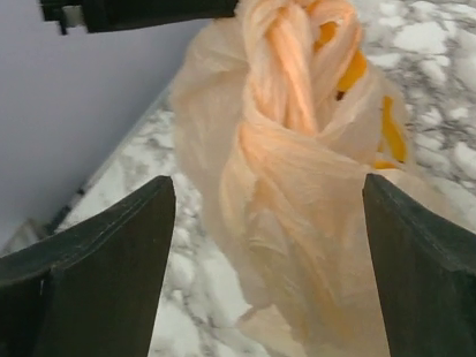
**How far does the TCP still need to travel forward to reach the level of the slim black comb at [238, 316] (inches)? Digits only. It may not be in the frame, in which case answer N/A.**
N/A

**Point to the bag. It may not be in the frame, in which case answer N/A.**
[350, 73]

